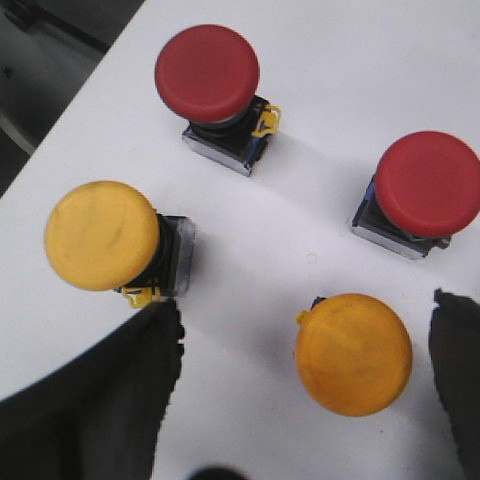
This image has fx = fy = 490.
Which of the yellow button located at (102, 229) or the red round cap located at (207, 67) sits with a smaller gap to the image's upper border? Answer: the red round cap
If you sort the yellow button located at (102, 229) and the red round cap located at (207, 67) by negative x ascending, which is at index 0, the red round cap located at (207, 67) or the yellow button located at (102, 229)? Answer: the red round cap
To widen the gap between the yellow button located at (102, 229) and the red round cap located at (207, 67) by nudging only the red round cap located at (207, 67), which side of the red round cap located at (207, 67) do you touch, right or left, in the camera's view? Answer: left
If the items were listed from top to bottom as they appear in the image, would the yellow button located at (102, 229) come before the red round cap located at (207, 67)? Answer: no
